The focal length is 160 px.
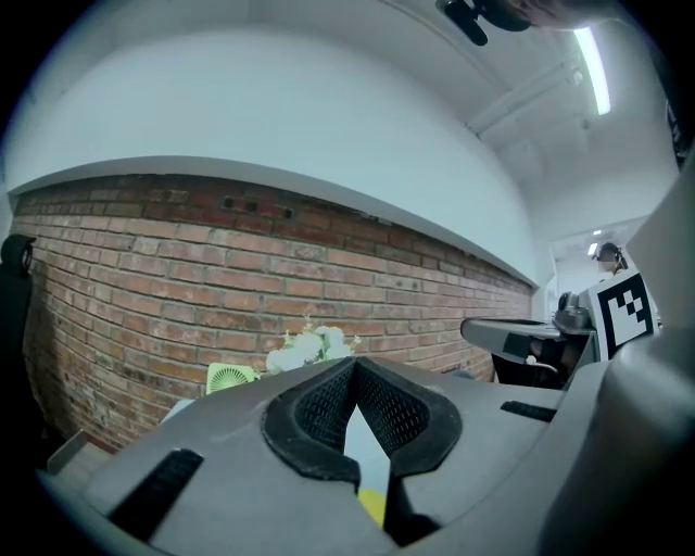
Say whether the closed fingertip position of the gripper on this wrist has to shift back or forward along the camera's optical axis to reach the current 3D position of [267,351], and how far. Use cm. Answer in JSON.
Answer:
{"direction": "forward", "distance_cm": 31.6}

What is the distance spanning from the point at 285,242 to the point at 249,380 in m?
0.415

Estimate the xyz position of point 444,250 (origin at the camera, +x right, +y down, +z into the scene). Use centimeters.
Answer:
(47.8, -14.1, 78.2)

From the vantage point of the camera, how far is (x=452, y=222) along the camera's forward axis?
608mm

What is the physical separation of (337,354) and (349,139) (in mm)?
625

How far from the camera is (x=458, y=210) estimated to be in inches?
25.37

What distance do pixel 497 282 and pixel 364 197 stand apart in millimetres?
1281

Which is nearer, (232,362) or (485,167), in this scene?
(232,362)

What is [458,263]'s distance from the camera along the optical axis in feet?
2.710

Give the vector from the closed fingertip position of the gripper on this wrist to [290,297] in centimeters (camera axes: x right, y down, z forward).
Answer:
(-19.3, 0.5, 36.4)

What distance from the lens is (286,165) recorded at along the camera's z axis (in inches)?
14.22

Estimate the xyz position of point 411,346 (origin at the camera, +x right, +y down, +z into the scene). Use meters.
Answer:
(0.242, 0.288, 0.630)

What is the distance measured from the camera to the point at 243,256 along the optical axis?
430 mm

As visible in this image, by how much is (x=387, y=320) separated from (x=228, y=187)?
2.365ft

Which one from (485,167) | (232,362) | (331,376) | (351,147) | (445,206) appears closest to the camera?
(331,376)

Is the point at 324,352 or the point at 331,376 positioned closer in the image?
the point at 331,376

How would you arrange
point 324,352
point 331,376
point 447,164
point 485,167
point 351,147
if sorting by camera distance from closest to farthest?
point 331,376, point 324,352, point 351,147, point 447,164, point 485,167

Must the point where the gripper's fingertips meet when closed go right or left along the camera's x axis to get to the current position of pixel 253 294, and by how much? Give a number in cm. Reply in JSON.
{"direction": "left", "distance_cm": 29.2}

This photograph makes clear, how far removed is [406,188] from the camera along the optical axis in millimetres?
517

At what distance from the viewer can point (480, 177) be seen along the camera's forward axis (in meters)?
0.853

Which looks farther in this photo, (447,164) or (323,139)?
(447,164)

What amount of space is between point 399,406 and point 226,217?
0.590m

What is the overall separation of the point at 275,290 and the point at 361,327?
305 mm

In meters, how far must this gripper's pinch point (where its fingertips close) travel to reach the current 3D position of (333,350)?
0.250

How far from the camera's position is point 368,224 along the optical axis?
2.001 feet

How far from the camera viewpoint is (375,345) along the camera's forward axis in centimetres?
56.6

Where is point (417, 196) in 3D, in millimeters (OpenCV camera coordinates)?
(234, -293, 535)
